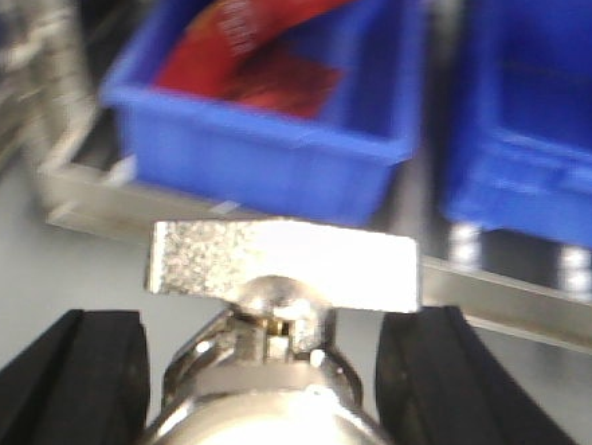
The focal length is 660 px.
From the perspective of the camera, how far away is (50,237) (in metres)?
0.96

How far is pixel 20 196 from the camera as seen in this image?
1017mm

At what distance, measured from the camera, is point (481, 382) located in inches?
3.80

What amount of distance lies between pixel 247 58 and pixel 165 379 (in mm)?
1030

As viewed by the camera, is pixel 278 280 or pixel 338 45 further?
pixel 338 45

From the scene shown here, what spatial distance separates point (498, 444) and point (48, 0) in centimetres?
82.7

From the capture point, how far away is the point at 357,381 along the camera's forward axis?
0.11 metres

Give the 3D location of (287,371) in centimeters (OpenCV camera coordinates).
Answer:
(-0.1, 2.2, 10.1)

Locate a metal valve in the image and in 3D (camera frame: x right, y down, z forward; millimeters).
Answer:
[267, 405], at (-4, 25, 94)

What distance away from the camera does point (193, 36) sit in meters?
0.94

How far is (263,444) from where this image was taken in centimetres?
8.9

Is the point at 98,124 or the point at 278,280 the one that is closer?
the point at 278,280

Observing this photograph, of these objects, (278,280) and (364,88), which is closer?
(278,280)

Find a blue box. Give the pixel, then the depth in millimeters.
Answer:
[267,137], 776 millimeters

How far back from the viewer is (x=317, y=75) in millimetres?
1105

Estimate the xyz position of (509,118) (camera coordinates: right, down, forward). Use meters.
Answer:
(0.348, -0.170, 1.102)

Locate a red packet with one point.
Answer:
[281, 3]

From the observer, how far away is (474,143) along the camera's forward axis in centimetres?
87.0

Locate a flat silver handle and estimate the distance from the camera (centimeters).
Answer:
(286, 266), 11.0 centimeters

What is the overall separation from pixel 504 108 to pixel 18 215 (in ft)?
2.61

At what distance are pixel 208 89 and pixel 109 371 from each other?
94.0cm
